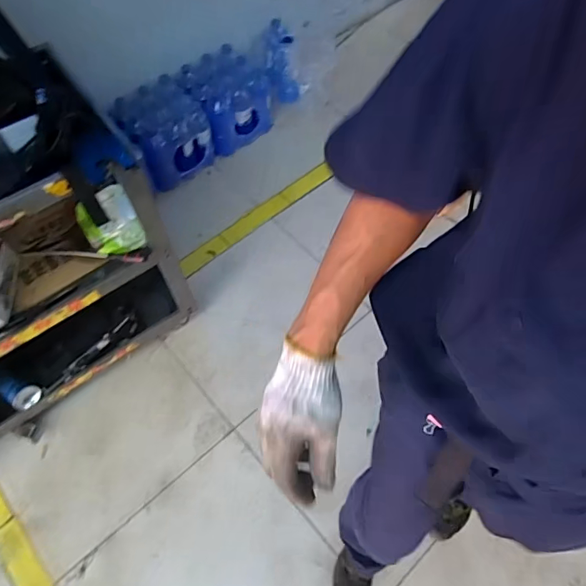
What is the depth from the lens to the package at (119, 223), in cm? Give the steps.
Edge pixels: (100, 190), (131, 252)
True size across the view ~ 17.2 cm
Size in pixels = sqrt((131 - 100)**2 + (252 - 190)**2) = 69 px
Focal length ~ 460 px
Distance from the camera = focal length * true size / size in pixels = 460 * 17.2 / 69 = 114.7 cm
